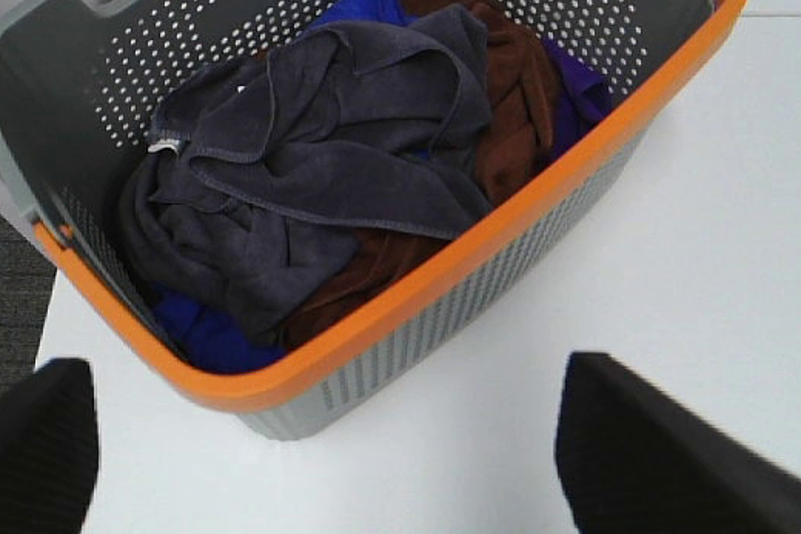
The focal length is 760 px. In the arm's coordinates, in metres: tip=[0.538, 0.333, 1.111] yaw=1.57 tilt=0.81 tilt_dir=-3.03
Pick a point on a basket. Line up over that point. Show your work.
Basket: at (67, 77)
Going straight down, the gripper lands at: (381, 530)
Gap right in the image ≈ -0.181 m
Gap up in the image ≈ 0.248 m
Image right, in the arm's axes = (cos(yaw), sin(yaw)) = (cos(1.57), sin(1.57)) = (0.001, 1.000)
Image up, in the arm's axes = (-sin(yaw), cos(yaw)) = (-1.000, 0.001)
Move = gap right × image right + gap up × image up = -0.181 × (0.001, 1.000) + 0.248 × (-1.000, 0.001) = (-0.248, -0.181) m
Goal = tip + move = (0.538, 0.333) + (-0.248, -0.181) = (0.290, 0.152) m
Distance to move = √((-0.248)² + (-0.181)²) = 0.307 m
Lined up to begin with (within 0.02 m)? 0.307 ≥ 0.02, so no
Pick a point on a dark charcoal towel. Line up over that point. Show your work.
Dark charcoal towel: at (308, 136)
Going straight down, the gripper lands at: (381, 530)
Gap right in the image ≈ -0.040 m
Gap up in the image ≈ 0.236 m
Image right, in the arm's axes = (cos(yaw), sin(yaw)) = (cos(1.57), sin(1.57)) = (0.001, 1.000)
Image up, in the arm's axes = (-sin(yaw), cos(yaw)) = (-1.000, 0.001)
Move = gap right × image right + gap up × image up = -0.040 × (0.001, 1.000) + 0.236 × (-1.000, 0.001) = (-0.236, -0.040) m
Goal = tip + move = (0.538, 0.333) + (-0.236, -0.040) = (0.302, 0.293) m
Distance to move = √((-0.236)² + (-0.040)²) = 0.239 m
Lined up to begin with (within 0.02 m)? 0.239 ≥ 0.02, so no
